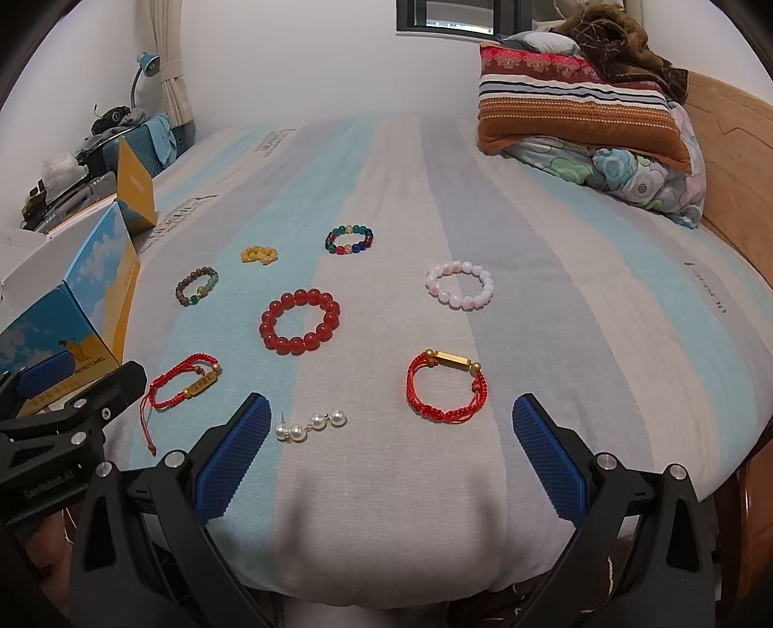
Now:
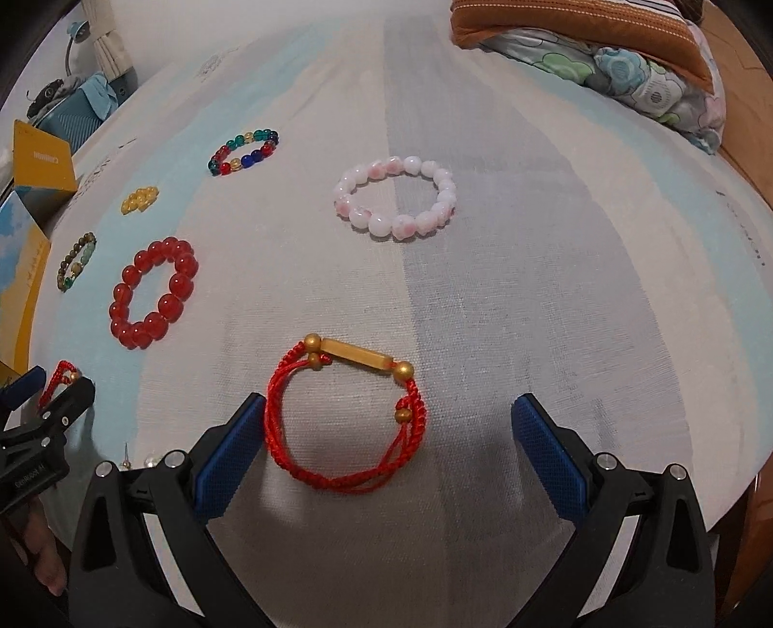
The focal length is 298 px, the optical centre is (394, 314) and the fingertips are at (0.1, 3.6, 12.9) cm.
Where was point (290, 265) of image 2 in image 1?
[404, 317]
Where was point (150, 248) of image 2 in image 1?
[296, 293]
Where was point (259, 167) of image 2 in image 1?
[364, 254]
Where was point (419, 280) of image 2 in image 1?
[476, 328]
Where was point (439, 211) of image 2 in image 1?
[485, 295]
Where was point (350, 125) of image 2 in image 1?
[420, 232]
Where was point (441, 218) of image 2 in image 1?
[486, 299]
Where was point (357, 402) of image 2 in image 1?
[451, 381]
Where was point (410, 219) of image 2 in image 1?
[471, 298]
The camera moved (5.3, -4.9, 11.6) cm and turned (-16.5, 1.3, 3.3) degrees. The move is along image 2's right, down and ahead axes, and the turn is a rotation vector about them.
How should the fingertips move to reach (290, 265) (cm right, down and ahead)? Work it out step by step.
Same point in image 1: (404, 317)
Lens distortion: small
With the camera's turn undone = (404, 317) rotated by (16.5, -1.3, -3.3) degrees = (395, 229)
Shift in x = 395 − 290 = 105 px
Pixels from centre = 395 − 394 = 1 px
Depth = (focal length × move right − pixels from centre × move ahead) ÷ shift = (298 × 5.3 − 1 × 11.6) ÷ 105 = (1579.4 − 11.6) ÷ 105 = 1567.8 ÷ 105 = 14.9 cm
Right of the camera ≈ -5.6 cm
Down from the camera ≈ -2.6 cm
From the fingertips = (right, down, depth) − fingertips = (-5.6, -2.6, 14.9) − (0.1, 3.6, 12.9) = (-5.7, -6.2, 2.0) cm
Is that point where the fingertips would close? no
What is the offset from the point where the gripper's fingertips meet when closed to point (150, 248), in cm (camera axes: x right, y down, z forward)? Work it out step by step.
Same point in image 1: (296, 293)
Lens distortion: too large to triangulate
Depth by eye ≈ 14.1 cm
Right of the camera ≈ -15.8 cm
Down from the camera ≈ -4.3 cm
From the fingertips = (right, down, depth) − fingertips = (-15.8, -4.3, 14.1) − (0.1, 3.6, 12.9) = (-15.9, -7.9, 1.2) cm
Is that point where the fingertips would close? no
